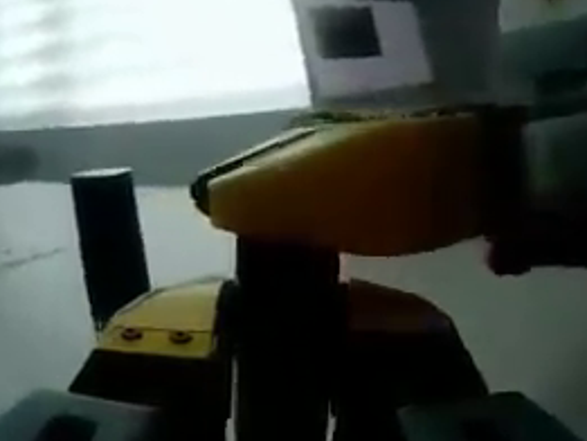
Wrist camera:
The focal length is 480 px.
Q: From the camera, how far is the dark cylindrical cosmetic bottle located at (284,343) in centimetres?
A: about 11.1 centimeters
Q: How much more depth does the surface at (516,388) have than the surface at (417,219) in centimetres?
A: about 12.0 centimeters
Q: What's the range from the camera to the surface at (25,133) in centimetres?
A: about 171.0 centimeters
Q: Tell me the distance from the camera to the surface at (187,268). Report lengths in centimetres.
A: about 46.4 centimeters
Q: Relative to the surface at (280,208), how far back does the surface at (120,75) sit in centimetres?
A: about 139.5 centimeters
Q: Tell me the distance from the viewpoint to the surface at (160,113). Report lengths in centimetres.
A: about 146.4 centimeters
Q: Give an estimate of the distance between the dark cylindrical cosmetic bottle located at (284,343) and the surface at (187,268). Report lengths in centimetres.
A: about 36.8 centimeters
